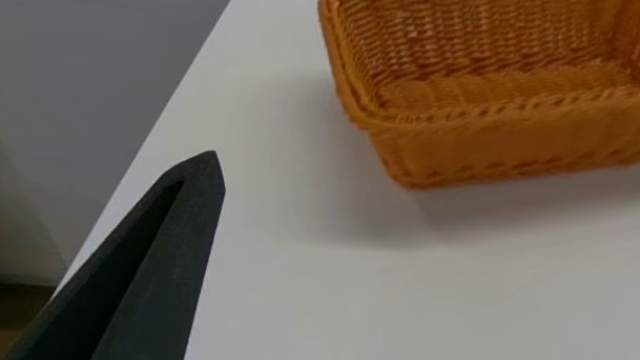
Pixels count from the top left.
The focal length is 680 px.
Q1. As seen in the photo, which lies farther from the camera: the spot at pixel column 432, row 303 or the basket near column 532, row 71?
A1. The basket near column 532, row 71

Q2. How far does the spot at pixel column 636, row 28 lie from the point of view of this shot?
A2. 56 cm

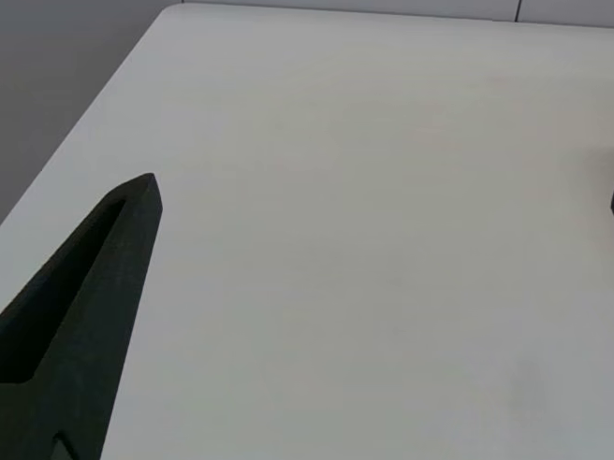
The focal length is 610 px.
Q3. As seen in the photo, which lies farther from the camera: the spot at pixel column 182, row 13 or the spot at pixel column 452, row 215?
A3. The spot at pixel column 182, row 13

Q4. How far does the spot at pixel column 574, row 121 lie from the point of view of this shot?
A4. 53 cm

